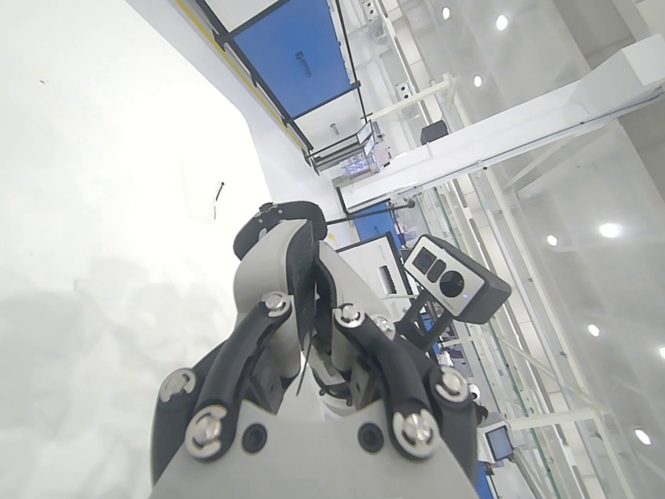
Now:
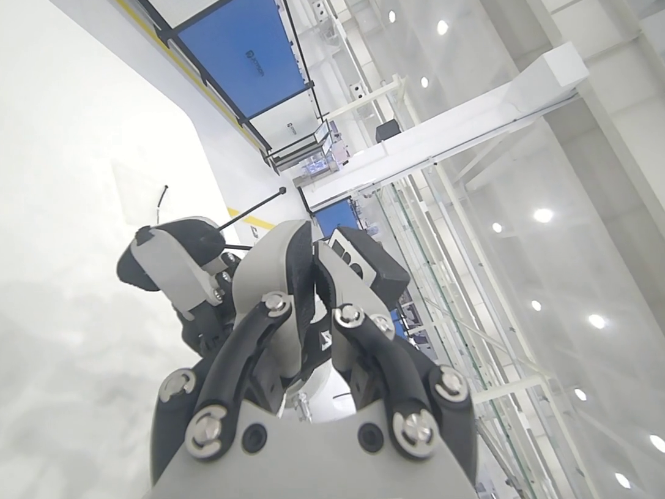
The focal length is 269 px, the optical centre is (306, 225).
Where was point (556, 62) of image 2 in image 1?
[638, 58]
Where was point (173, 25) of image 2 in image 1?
[230, 29]
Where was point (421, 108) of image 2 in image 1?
[472, 108]
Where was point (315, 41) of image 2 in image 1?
[363, 41]
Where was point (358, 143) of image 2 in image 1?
[401, 145]
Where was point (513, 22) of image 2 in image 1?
[588, 14]
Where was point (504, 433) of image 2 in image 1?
[544, 466]
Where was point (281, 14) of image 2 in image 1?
[332, 14]
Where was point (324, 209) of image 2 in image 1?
[361, 211]
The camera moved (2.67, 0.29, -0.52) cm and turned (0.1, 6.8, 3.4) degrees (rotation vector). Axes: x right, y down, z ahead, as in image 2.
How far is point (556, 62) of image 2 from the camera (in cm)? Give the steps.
Match in image 1: (638, 58)
Lens distortion: small
With the camera's turn undone = (638, 58) rotated by (-0.1, -6.8, -3.4) degrees = (559, 63)
Disparity in x = 559 − 556 = 3 px, too small to triangulate
Estimated depth ≈ 203.3 cm
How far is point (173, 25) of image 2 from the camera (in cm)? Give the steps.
Match in image 1: (230, 29)
Lens distortion: small
With the camera's turn undone = (230, 29) rotated by (-0.1, -6.8, -3.4) degrees = (182, 27)
Disparity in x = 182 − 173 = 9 px, too small to triangulate
Estimated depth ≈ 187.1 cm
